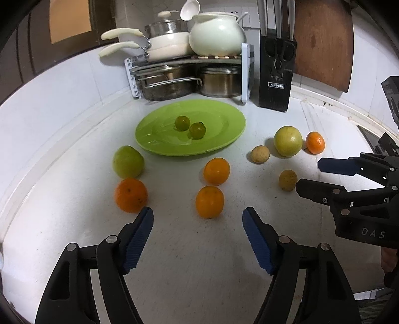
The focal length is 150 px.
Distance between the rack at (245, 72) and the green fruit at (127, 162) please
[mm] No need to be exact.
314
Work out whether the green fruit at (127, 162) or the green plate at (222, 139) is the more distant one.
green plate
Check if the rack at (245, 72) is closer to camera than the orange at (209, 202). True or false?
false
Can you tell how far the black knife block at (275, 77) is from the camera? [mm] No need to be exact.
293
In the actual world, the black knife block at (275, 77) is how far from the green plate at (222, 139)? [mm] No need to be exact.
242
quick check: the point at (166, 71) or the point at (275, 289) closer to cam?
point at (275, 289)
